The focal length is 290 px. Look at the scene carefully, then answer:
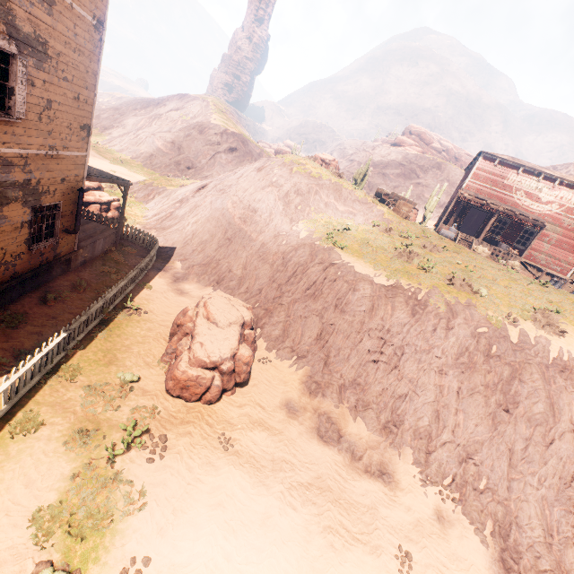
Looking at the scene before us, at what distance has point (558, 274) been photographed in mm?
20406

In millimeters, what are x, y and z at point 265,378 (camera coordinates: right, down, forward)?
(-823, 3556, 11211)

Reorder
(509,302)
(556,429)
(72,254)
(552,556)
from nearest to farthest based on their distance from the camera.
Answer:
(552,556)
(556,429)
(72,254)
(509,302)

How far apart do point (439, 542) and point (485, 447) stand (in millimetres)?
3448

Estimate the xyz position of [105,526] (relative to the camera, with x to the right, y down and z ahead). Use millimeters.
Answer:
(-3500, 4606, 5531)

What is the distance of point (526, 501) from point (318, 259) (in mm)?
11395

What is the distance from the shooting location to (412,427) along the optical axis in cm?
1045

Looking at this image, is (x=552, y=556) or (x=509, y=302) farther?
(x=509, y=302)

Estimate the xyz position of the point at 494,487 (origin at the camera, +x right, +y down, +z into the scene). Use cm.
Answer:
(660, 637, 912)

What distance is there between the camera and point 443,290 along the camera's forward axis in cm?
1300

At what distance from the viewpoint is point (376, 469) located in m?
9.23

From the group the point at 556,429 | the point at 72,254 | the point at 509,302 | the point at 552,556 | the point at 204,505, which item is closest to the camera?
the point at 204,505

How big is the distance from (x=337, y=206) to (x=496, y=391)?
14335 mm

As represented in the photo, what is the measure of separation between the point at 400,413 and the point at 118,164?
42.2m

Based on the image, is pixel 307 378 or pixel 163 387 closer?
pixel 163 387

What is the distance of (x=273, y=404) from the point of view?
10.1 meters

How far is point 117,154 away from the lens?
41750mm

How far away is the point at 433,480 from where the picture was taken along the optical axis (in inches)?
367

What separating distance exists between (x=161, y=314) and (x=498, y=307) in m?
14.4

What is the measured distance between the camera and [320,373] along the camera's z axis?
11984 mm

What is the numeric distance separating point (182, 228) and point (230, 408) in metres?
13.9

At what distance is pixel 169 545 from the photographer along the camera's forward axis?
5.64 metres

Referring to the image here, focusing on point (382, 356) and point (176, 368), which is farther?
point (382, 356)
